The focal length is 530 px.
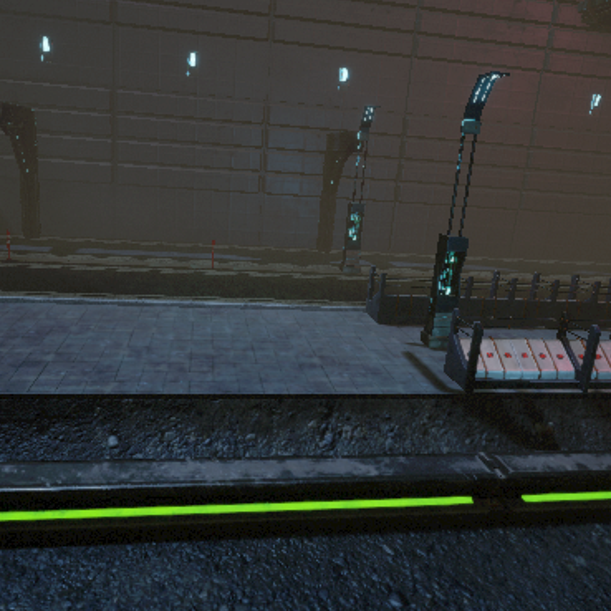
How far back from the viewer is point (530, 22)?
884 inches

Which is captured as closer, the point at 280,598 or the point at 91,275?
the point at 280,598

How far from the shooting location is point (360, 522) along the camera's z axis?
7.50 m

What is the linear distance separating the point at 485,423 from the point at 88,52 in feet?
63.7

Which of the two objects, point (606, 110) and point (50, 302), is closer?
point (50, 302)

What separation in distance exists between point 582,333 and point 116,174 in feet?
57.3

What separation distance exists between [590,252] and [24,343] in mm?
25347

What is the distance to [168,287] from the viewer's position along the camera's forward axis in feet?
49.5

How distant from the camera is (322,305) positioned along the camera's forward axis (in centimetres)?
1457

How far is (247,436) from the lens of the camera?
28.5ft

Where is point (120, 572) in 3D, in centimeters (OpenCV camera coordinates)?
(-224, 318, 638)

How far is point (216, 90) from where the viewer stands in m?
21.0

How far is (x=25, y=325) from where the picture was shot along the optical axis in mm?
11097

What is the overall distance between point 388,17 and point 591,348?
17.0 metres

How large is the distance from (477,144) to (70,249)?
17.7 meters

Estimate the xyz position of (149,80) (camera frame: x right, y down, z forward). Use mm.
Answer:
(-6187, -8929, 20463)

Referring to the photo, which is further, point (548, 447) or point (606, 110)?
point (606, 110)

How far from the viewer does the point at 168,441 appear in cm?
839

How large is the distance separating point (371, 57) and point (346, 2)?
2292mm

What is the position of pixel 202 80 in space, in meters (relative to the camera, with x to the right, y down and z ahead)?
(-4.15, -9.05, 20.81)

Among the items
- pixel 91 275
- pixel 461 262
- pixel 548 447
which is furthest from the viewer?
pixel 91 275

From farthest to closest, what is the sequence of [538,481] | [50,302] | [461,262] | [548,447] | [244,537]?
1. [50,302]
2. [461,262]
3. [548,447]
4. [538,481]
5. [244,537]

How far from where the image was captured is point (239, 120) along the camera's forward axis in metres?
21.3
